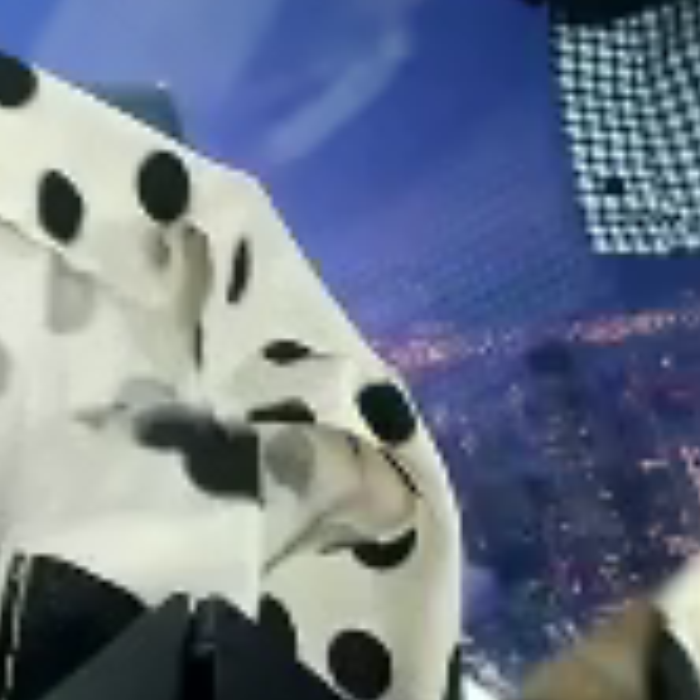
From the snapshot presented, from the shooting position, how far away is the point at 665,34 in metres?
0.760

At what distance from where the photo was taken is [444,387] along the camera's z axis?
0.633 metres

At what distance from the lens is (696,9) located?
745 millimetres

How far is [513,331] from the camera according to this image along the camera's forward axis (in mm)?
670

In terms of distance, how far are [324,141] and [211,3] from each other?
73 millimetres

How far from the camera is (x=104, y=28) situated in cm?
56.3

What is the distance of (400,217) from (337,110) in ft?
0.171

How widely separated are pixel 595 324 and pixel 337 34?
6.88 inches

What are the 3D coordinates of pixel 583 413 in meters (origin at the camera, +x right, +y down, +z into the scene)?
(0.103, 0.028, 0.688)

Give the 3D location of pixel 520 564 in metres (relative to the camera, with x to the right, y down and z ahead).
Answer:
(0.069, 0.088, 0.628)

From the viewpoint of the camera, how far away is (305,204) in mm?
609

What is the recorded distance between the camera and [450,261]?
65.8cm

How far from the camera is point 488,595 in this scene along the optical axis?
60.9cm

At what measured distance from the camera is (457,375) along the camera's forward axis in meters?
0.641

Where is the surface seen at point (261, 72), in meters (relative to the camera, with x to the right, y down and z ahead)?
(-0.036, -0.112, 0.615)

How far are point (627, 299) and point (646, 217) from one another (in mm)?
45

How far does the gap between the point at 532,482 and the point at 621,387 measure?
8.7 centimetres

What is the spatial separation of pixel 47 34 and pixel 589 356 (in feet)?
0.968
